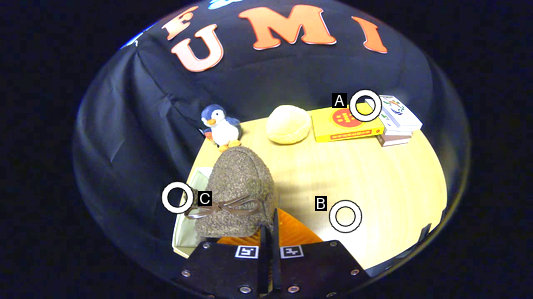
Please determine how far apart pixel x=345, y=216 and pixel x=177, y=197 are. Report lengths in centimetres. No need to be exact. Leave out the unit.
105

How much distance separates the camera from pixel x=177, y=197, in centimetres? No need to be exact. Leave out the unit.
81

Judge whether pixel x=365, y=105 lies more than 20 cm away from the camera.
yes

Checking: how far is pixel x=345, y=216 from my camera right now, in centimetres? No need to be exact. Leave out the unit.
30

